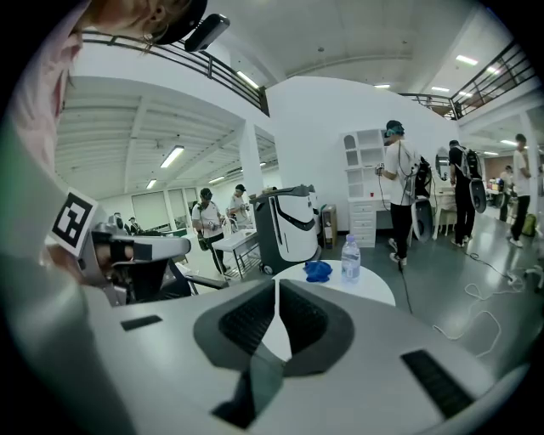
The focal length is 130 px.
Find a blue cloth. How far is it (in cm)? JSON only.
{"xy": [320, 270], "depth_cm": 48.1}
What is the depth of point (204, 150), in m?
2.920
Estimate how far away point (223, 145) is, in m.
2.594
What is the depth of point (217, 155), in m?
3.411
